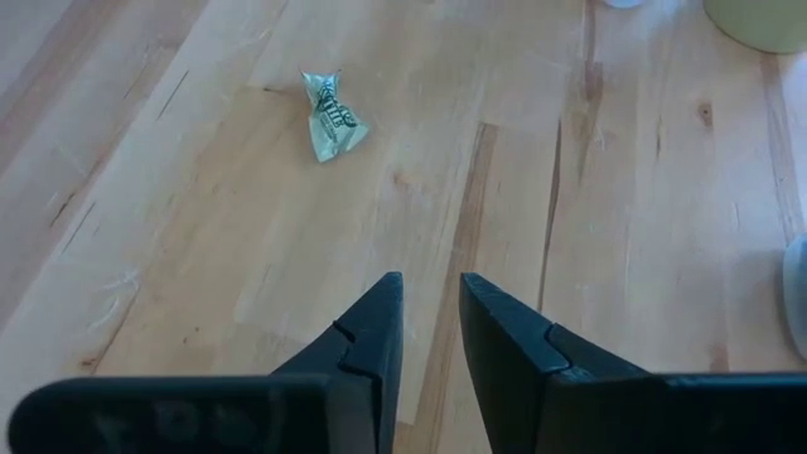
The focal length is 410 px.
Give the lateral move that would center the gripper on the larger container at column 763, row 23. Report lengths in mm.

right: 205

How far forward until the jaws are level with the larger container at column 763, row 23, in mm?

175

